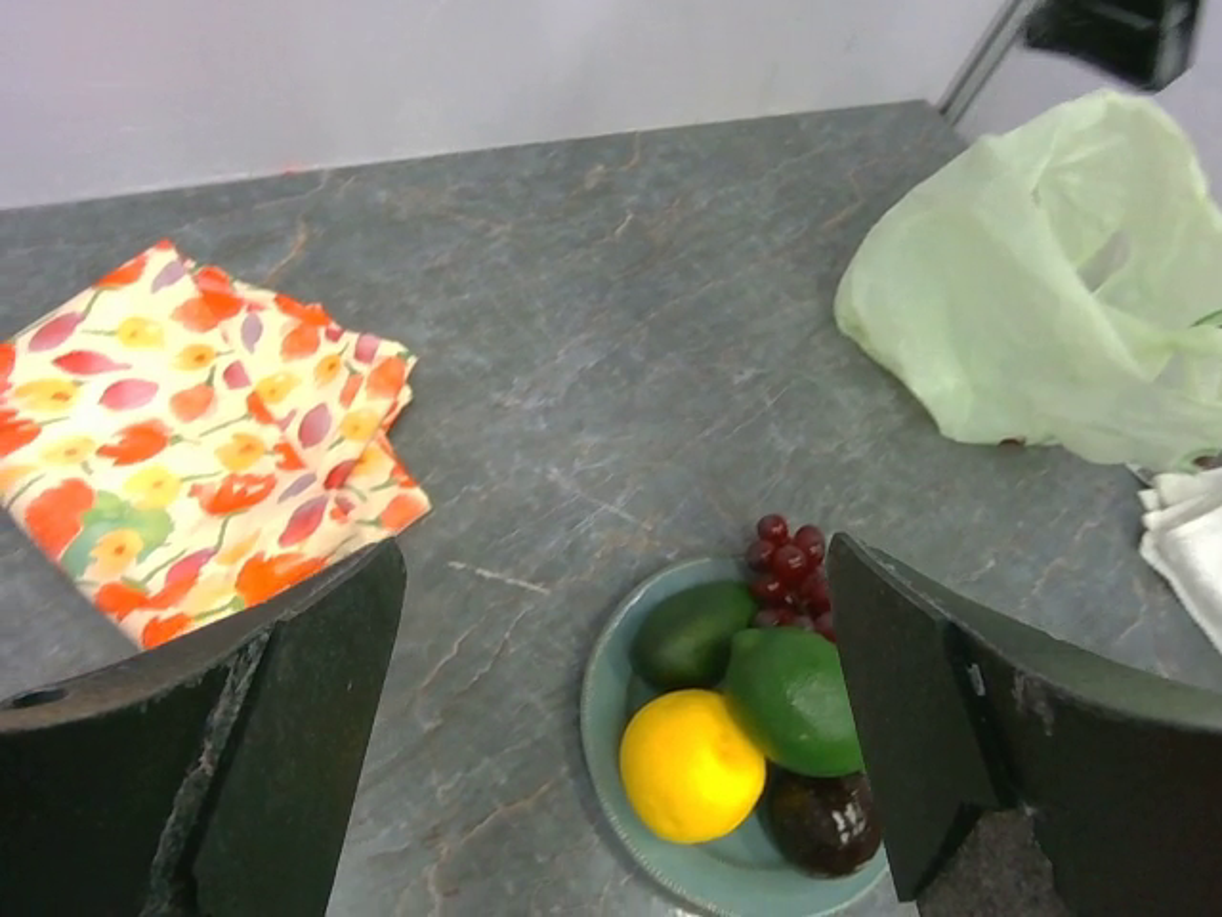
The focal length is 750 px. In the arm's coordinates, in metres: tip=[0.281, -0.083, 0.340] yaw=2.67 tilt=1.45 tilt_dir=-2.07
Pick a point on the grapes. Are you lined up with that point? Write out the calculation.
Grapes: at (789, 568)
Spot straight below the gripper: (501, 799)
Offset right in the picture ≈ 0.158 m
Offset up in the picture ≈ 0.124 m
Picture right, in the arm's axes = (cos(yaw), sin(yaw)) = (cos(2.67), sin(2.67)) = (-0.891, 0.454)
Picture up, in the arm's axes = (-sin(yaw), cos(yaw)) = (-0.454, -0.891)
Move = offset right × picture right + offset up × picture up = 0.158 × (-0.891, 0.454) + 0.124 × (-0.454, -0.891) = (-0.197, -0.039) m
Target = tip + move = (0.281, -0.083) + (-0.197, -0.039) = (0.084, -0.122) m
Length of the move = √((-0.197)² + (-0.039)²) = 0.201 m
Lined up (within 0.02 m)? 0.201 ≥ 0.02, so no
